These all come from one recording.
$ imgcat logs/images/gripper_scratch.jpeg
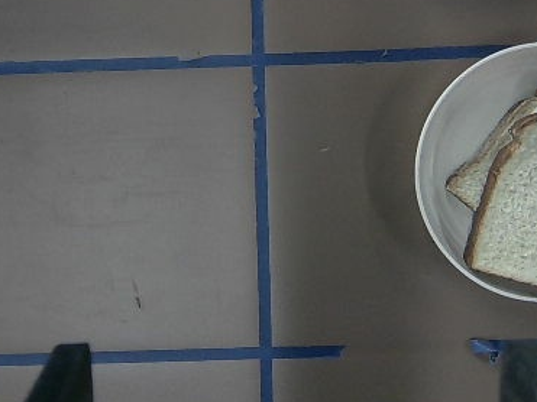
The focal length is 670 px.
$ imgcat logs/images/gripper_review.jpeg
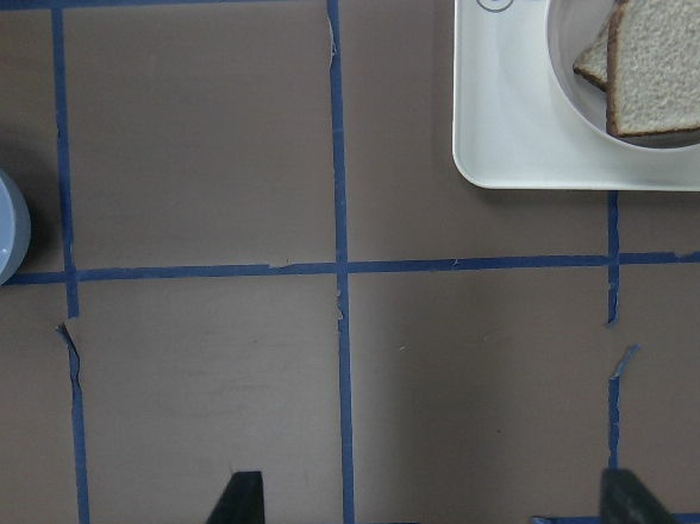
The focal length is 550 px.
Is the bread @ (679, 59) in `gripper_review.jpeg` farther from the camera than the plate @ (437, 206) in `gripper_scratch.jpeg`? no
